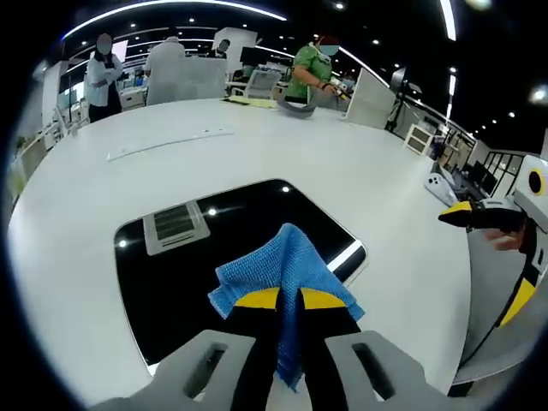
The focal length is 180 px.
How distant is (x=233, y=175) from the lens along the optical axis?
0.249 m

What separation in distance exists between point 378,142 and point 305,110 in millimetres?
377

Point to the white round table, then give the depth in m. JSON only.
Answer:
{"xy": [342, 171], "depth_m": 0.341}

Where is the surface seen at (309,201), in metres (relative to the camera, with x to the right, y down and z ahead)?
(0.031, -0.011, 0.231)

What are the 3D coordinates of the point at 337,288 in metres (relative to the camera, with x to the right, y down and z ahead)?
(0.039, 0.058, 0.123)

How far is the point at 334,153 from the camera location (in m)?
0.412

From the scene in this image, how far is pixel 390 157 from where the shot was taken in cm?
56.4

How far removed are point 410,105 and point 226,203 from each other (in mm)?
7802

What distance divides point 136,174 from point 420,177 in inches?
30.72

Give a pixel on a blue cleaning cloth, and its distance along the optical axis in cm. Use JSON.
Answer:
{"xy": [278, 265], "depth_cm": 12.2}

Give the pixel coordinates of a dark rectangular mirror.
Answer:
[214,257]

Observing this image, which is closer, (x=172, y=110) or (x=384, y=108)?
(x=172, y=110)

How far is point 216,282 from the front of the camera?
0.412ft

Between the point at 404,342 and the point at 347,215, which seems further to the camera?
the point at 347,215

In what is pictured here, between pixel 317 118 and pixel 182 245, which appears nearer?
pixel 182 245

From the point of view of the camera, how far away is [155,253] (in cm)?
12.6

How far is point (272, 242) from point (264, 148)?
263 mm

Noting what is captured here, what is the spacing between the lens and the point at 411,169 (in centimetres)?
54.0

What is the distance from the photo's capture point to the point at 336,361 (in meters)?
0.045

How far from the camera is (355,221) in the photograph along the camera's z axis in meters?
0.229
